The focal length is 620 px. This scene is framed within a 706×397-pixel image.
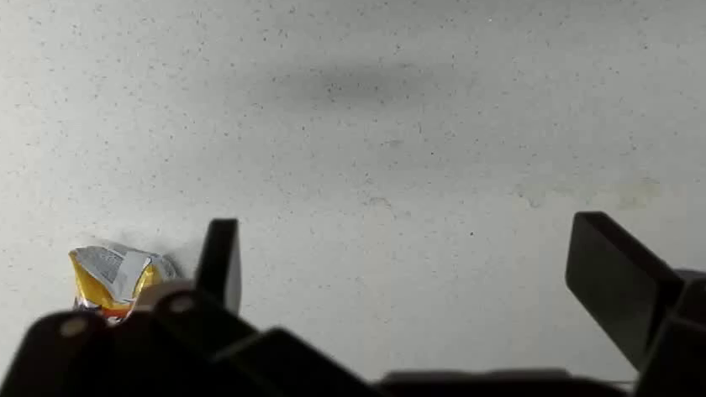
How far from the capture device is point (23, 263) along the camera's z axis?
0.54 meters

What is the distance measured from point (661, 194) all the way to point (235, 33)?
41.6cm

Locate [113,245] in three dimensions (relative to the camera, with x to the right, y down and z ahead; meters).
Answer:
(-0.219, 0.043, 0.545)

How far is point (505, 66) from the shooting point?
0.50m

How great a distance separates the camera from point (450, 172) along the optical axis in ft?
1.83

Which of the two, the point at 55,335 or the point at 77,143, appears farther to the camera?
the point at 77,143

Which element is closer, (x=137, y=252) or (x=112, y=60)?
(x=112, y=60)

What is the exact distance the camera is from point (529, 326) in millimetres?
690

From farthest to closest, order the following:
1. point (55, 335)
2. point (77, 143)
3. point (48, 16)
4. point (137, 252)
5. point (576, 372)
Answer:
point (576, 372), point (137, 252), point (77, 143), point (48, 16), point (55, 335)

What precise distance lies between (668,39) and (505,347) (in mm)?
361

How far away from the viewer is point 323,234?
57.6 centimetres

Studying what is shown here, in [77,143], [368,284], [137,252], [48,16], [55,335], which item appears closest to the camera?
[55,335]

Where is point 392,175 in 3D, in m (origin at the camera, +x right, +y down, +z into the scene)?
(0.033, -0.020, 0.550)

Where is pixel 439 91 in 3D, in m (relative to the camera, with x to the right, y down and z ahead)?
(0.069, -0.086, 0.505)

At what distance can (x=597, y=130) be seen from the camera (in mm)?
548

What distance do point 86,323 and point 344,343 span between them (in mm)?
576

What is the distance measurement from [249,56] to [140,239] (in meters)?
0.20

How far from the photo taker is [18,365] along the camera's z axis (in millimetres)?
95

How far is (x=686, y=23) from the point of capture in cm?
49.8

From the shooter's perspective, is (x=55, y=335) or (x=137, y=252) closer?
(x=55, y=335)

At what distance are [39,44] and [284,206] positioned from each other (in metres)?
0.24

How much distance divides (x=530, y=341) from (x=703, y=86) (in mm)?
314

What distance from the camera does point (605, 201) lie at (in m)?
0.59
